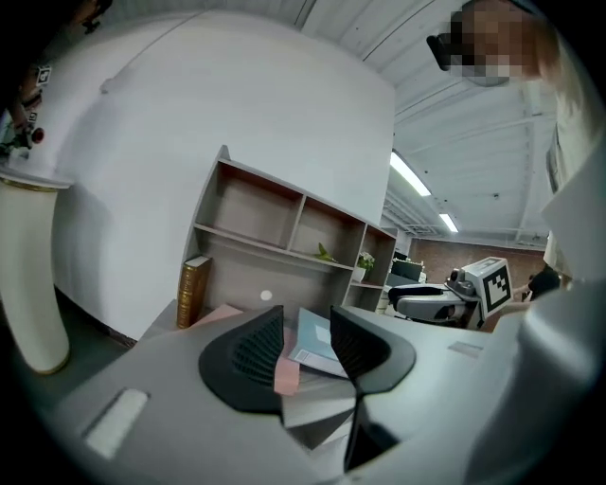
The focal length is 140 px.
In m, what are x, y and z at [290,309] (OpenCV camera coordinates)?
(-0.069, 0.337, 0.643)

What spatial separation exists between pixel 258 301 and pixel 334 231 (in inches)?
18.98

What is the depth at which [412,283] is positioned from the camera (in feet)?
6.88

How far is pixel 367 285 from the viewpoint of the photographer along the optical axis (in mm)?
638

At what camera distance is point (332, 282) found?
685 millimetres

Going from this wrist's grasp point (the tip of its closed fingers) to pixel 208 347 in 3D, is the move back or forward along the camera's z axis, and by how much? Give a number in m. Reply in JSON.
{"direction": "back", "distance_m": 0.059}

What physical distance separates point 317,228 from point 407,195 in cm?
339.3

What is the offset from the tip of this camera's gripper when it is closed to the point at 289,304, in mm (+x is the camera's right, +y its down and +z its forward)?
(-81, 256, 530)

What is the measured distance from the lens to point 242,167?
0.40 m

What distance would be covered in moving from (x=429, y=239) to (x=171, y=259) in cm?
592.1

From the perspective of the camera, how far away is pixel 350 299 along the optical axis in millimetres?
778

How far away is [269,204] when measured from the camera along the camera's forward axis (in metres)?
0.57

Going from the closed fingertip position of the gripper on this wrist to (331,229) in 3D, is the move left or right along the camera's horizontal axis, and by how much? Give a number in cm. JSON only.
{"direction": "right", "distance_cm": 12.4}

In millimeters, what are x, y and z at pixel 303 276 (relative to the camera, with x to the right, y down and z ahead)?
(-6, 172, 652)

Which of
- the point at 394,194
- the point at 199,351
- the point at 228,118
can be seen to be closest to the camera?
the point at 199,351

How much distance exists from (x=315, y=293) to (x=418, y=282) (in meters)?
2.40

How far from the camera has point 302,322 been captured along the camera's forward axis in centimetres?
45.0

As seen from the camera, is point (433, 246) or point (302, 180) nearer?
point (302, 180)

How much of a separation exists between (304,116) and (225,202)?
566 mm

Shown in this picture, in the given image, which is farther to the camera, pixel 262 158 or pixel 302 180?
pixel 302 180

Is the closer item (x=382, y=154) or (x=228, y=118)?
(x=228, y=118)

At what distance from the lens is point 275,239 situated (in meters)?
0.59

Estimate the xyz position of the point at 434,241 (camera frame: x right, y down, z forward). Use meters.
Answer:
(4.449, 0.063, 3.925)

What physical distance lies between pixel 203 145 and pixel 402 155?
2.52 m

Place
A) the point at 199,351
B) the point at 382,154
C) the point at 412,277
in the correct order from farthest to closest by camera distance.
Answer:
the point at 412,277 → the point at 382,154 → the point at 199,351

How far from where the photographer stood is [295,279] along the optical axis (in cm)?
64.0

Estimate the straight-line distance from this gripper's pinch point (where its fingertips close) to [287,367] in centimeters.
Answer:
34.4
